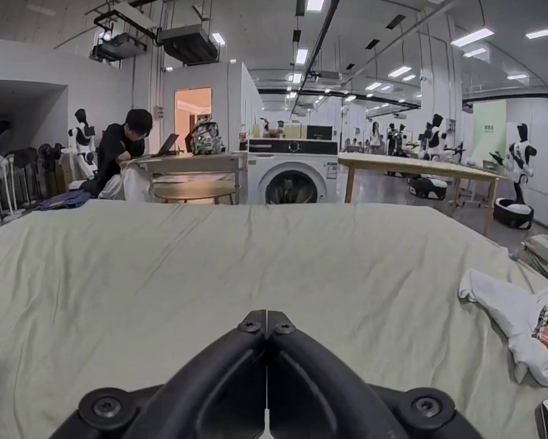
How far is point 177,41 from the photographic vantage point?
4038 millimetres

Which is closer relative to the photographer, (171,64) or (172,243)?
(172,243)

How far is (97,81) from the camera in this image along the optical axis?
3.841 meters

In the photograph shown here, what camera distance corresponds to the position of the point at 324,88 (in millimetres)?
7415

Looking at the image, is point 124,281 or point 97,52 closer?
point 124,281

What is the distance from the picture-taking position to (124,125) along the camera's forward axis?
4.695 ft

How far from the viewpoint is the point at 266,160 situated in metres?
1.455

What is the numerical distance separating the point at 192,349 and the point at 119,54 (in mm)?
7012

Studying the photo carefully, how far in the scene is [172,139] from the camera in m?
1.757

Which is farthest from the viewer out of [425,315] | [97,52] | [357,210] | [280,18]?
[280,18]

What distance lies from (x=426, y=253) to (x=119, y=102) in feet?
22.891

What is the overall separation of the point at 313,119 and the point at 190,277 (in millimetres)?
8168

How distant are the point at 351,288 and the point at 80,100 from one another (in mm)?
6047

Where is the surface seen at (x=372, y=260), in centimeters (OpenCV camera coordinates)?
(24.2, 10.0, 52.8)

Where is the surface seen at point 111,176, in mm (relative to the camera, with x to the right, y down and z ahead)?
(-1322, -338, 1552)

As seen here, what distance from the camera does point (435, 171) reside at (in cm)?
143.4

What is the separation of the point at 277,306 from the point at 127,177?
163.5 centimetres

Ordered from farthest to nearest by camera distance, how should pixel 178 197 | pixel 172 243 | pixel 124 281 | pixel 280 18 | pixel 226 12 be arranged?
pixel 280 18 > pixel 226 12 > pixel 178 197 > pixel 172 243 > pixel 124 281

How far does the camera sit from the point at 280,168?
1476 mm

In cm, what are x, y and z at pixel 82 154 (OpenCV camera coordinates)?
(-317.3, -105.1, 284.2)

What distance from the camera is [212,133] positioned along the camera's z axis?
1.635 metres

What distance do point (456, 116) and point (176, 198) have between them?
7.254m

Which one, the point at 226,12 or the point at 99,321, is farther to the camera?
the point at 226,12
